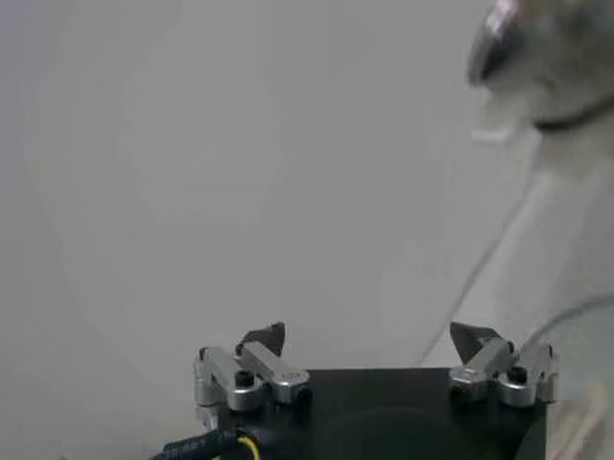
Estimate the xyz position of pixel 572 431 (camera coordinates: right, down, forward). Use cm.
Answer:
(20.1, 15.3, 28.9)

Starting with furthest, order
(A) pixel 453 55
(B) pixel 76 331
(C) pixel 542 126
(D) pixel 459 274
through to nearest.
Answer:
(B) pixel 76 331, (D) pixel 459 274, (A) pixel 453 55, (C) pixel 542 126

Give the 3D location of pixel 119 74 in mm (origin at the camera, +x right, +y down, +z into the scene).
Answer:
(-273, -228, 630)

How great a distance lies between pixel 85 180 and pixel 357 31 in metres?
0.46

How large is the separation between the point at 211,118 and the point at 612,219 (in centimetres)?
53.5

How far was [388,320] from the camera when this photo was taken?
66.0 cm

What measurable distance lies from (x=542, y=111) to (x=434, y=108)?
0.32m

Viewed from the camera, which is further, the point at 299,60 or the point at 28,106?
the point at 28,106

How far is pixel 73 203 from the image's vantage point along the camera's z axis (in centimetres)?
66.5

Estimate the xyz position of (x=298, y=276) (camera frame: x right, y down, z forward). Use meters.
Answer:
(-0.012, 0.074, 0.657)

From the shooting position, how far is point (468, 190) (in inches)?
24.11

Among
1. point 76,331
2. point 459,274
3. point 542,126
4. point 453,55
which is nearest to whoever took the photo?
point 542,126

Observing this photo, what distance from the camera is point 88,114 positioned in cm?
64.4

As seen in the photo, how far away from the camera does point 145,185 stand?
650 millimetres

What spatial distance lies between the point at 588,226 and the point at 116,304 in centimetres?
68.2

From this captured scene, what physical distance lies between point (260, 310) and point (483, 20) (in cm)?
55.1

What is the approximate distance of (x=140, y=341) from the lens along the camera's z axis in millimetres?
695

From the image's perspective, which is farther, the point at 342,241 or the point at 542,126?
the point at 342,241

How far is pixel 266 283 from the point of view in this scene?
662 millimetres

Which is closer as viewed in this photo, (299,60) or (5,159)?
(299,60)

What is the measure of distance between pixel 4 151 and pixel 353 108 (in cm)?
53.3

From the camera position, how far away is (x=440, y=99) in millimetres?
592

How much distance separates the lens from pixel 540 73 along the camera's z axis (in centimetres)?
26.0
